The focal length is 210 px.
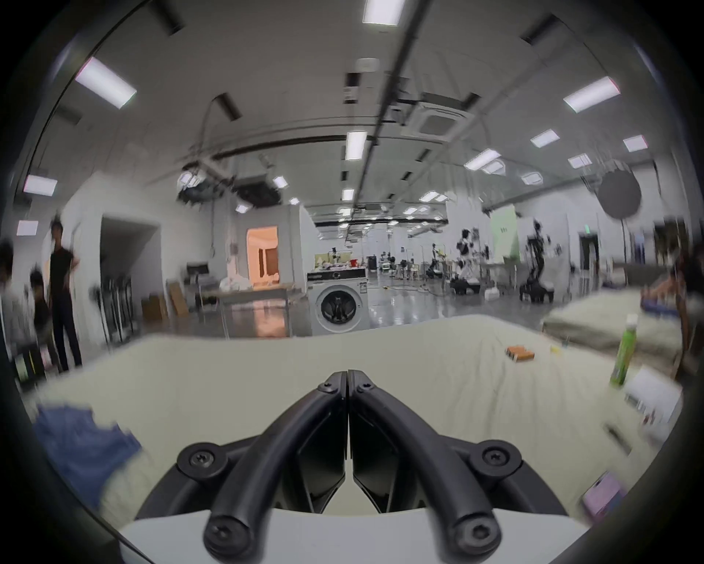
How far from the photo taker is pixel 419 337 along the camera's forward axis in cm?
82.1

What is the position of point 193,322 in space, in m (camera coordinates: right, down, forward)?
(-3.405, 0.850, 3.594)

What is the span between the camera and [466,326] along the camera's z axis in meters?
0.870

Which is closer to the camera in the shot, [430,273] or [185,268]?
[185,268]

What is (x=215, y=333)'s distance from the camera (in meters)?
2.832

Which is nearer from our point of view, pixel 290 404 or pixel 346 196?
pixel 290 404

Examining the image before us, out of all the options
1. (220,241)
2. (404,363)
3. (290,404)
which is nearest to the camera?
(290,404)

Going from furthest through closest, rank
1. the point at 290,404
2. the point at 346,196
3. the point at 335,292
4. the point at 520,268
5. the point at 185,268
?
the point at 346,196 > the point at 185,268 > the point at 520,268 > the point at 335,292 > the point at 290,404

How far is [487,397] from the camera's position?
369 mm

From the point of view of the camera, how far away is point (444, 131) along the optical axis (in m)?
2.961

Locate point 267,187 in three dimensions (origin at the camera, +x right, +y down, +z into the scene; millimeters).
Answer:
(-2470, -2769, 5334)

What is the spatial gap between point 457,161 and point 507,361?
801.7 cm

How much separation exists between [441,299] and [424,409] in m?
4.331

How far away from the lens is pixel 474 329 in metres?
0.823

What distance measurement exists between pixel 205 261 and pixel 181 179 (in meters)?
2.841

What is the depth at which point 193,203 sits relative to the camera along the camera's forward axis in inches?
207.95

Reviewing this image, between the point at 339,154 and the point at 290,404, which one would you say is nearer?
the point at 290,404

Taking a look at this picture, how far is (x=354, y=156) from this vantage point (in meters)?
4.407

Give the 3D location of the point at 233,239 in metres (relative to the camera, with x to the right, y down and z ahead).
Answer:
(-4.070, -1.458, 6.314)

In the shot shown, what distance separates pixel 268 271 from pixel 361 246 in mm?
3749

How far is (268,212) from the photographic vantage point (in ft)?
21.779

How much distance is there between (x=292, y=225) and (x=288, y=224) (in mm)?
162

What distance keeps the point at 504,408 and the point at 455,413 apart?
0.378ft
